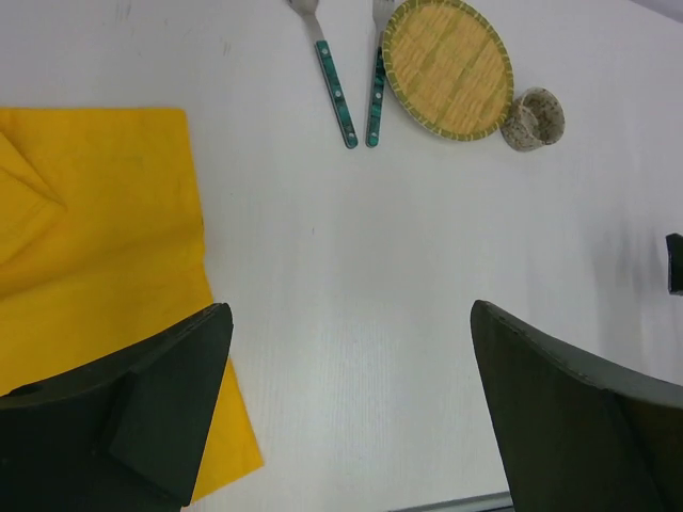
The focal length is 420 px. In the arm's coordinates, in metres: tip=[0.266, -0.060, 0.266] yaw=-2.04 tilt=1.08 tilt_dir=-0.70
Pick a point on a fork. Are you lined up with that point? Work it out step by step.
Fork: pixel (343, 120)
Where the gripper would land if it went straight down: (246, 320)
Error right in the picture ≈ 0.089 m
Error up in the picture ≈ 0.207 m
Picture right, in the arm's axes = (cos(yaw), sin(yaw)) = (cos(-2.04), sin(-2.04)) = (-0.452, -0.892)
Picture up, in the arm's axes = (-sin(yaw), cos(yaw)) = (0.892, -0.452)
Move = error right · picture right + error up · picture up = 0.089 · (-0.452, -0.892) + 0.207 · (0.892, -0.452) = (0.144, -0.173) m
Goal = tip + move = (0.266, -0.060) + (0.144, -0.173) = (0.410, -0.233) m
Distance to move = √(0.144² + (-0.173)²) = 0.225 m
Lined up (within 0.02 m)? 0.225 ≥ 0.02, so no
